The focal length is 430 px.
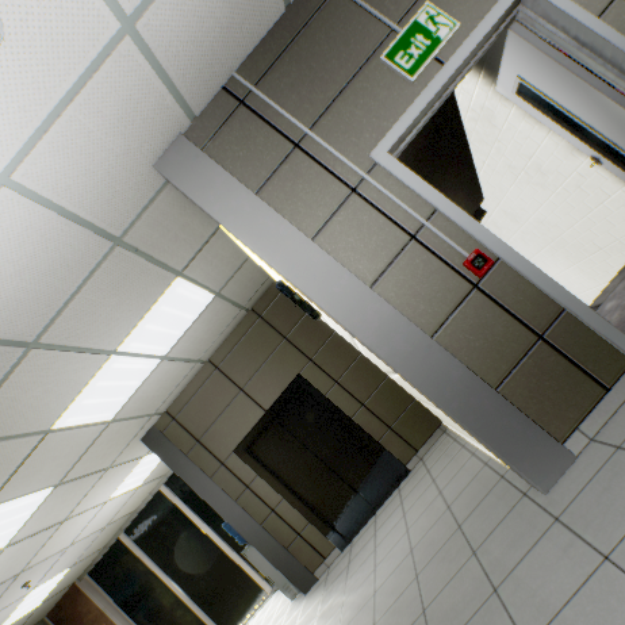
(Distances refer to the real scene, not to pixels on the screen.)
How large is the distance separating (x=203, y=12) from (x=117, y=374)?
3.36m

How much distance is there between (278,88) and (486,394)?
2.44 meters

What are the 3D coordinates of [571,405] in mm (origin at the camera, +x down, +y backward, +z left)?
(565, -2499, -1568)

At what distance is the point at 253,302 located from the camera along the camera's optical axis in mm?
6449

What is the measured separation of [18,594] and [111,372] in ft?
16.8

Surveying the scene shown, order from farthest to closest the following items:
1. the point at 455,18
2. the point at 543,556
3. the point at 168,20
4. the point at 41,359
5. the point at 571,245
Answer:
the point at 571,245 > the point at 41,359 > the point at 455,18 > the point at 168,20 > the point at 543,556

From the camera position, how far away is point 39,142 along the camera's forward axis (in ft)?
7.82

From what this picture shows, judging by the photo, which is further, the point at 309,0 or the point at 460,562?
the point at 309,0

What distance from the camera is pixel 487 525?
8.99ft

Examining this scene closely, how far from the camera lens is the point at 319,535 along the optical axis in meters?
5.89

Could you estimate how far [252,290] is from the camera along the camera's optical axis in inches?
240

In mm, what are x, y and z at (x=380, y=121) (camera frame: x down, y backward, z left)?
(-1239, -2953, -457)

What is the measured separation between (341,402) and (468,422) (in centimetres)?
369

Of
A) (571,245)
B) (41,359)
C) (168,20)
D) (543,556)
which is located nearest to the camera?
(543,556)

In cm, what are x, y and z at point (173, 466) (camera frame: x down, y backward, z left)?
(229, -632, 204)

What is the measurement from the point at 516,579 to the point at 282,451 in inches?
178

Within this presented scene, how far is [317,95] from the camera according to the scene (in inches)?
120

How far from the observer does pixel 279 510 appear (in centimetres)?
602

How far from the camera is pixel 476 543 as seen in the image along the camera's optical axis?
269 centimetres

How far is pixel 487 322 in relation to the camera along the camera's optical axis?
8.69 feet

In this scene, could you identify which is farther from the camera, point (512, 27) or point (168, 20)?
point (512, 27)

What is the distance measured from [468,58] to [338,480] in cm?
520
